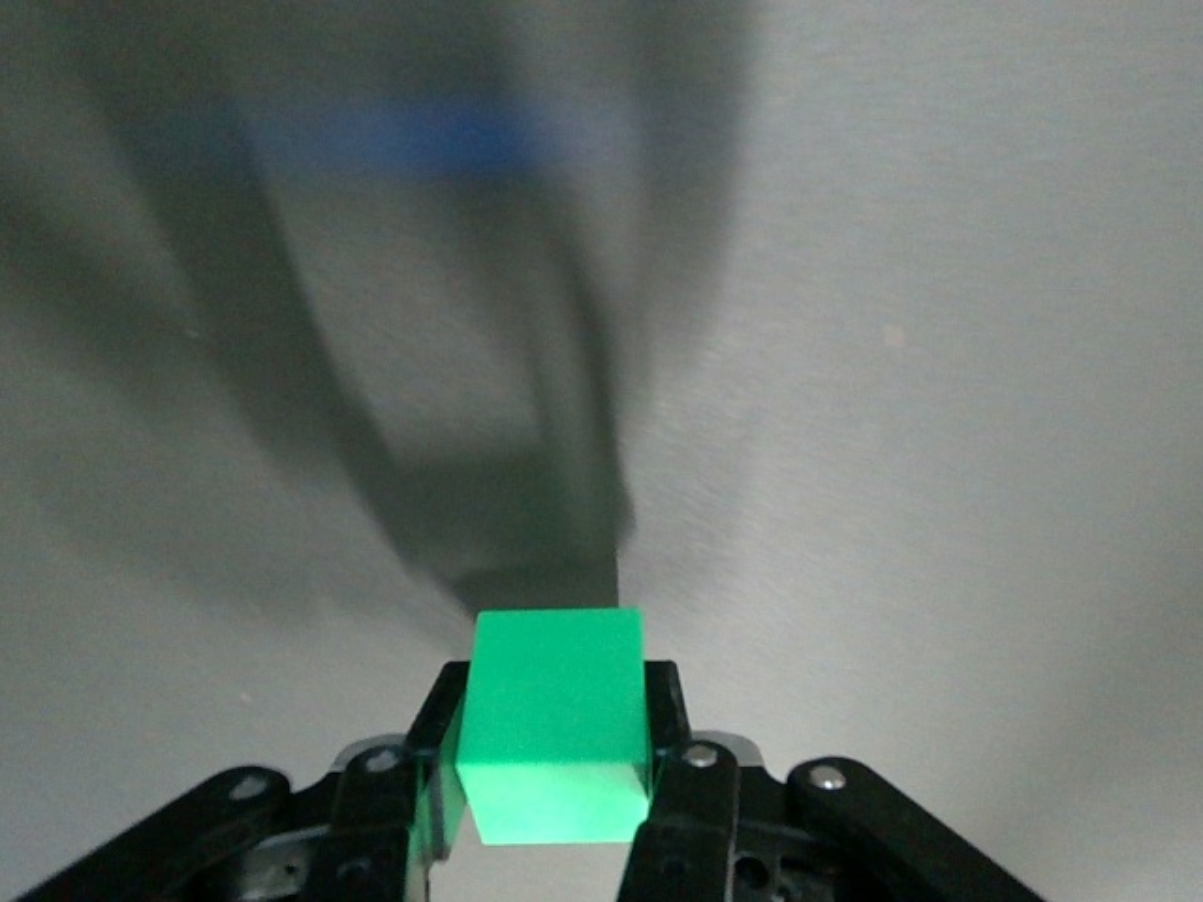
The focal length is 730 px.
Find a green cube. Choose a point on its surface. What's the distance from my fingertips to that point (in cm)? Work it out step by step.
Where the fingertips would meet: at (561, 734), depth ≈ 16.4 cm
Green cube: at (553, 756), depth ≈ 13.1 cm
Ahead = object depth − fingertip depth = 13.1 − 16.4 = -3.3 cm
Right of the fingertips ≈ 0.1 cm
Down from the fingertips ≈ -0.9 cm
Straight-line distance = √(ahead² + right² + down²) = √((-3.3)² + 0.1² + (-0.9)²) = 3.4 cm
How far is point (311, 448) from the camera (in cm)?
13.7
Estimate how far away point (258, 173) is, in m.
0.104
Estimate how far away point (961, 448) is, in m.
0.150
